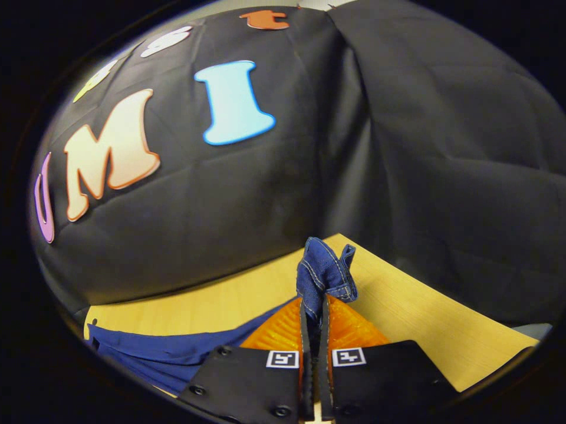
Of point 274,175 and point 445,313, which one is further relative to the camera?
point 274,175

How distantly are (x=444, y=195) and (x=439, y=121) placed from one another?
0.831 feet

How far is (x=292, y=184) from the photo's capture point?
19.91 inches

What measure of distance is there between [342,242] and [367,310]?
1.027 ft

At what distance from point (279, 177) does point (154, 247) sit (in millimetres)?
402

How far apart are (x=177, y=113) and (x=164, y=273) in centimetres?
47.7

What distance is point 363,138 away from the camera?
0.54 meters

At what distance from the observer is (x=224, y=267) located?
51.4 cm

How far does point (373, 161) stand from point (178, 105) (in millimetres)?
614

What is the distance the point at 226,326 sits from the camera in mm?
330

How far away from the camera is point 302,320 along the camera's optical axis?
9.4 centimetres

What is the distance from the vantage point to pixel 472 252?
1.115 feet

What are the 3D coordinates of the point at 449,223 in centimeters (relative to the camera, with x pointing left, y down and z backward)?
(-50.2, 3.7, -40.5)

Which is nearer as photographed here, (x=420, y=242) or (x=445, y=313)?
(x=445, y=313)

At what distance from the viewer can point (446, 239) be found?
43.0 cm

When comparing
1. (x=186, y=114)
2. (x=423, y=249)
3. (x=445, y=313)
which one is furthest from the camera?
(x=423, y=249)

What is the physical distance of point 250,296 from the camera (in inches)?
16.57

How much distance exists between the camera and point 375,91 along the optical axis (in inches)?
16.80

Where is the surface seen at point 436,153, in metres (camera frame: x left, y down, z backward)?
(-0.418, -0.195, -0.370)

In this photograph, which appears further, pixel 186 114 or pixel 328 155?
pixel 328 155

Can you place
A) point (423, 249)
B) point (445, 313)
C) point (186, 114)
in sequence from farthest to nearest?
1. point (423, 249)
2. point (186, 114)
3. point (445, 313)

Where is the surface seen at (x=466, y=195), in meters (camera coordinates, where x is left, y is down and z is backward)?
(-0.499, -0.060, -0.332)

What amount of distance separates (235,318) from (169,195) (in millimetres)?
354
